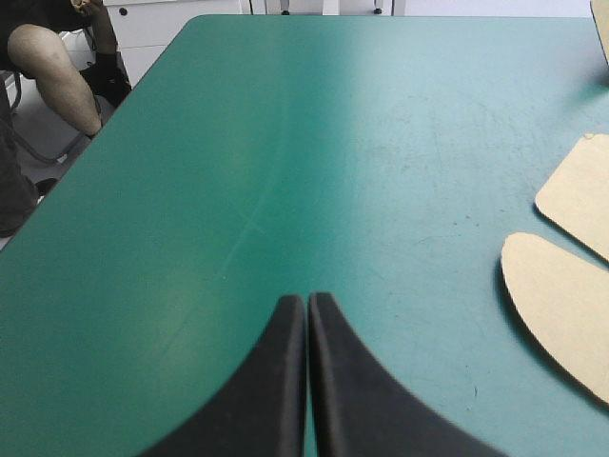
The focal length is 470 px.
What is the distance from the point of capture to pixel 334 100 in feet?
1.532

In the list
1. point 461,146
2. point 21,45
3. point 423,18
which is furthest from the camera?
point 21,45

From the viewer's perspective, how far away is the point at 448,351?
270mm

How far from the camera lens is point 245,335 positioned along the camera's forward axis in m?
0.279

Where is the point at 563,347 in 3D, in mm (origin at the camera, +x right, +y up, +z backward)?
(149, -82, -270)

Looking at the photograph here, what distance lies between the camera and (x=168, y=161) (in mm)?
400

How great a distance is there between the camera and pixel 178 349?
27.4 cm

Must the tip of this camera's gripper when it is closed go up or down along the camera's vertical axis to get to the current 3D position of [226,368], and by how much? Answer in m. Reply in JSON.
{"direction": "down", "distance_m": 0.061}

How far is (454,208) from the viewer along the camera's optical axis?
355mm

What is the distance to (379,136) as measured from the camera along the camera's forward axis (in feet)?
1.386

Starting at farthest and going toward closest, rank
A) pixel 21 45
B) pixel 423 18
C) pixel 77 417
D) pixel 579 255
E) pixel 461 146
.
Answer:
pixel 21 45 > pixel 423 18 > pixel 461 146 > pixel 579 255 > pixel 77 417

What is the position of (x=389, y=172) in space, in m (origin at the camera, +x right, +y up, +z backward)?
(0.073, 0.026, -0.386)

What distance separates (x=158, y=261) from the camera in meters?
0.322

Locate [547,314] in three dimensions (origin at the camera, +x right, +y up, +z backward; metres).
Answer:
(0.149, -0.066, -0.286)

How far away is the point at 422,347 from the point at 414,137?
0.208 m

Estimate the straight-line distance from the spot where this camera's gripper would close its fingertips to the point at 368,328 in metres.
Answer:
0.171

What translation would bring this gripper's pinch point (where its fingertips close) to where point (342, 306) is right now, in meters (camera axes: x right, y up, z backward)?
(0.024, -0.032, -0.173)

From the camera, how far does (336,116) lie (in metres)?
0.447

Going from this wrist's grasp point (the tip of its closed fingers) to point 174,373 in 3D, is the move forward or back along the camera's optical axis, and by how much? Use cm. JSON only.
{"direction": "forward", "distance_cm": 14.3}

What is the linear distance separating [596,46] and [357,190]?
37.9 centimetres

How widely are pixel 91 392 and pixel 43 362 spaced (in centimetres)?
3.8

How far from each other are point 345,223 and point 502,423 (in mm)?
158

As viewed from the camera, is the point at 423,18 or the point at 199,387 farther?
the point at 423,18

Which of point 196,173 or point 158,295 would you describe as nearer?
point 158,295

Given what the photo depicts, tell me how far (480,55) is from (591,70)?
11.2cm

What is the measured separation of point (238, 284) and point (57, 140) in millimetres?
1585
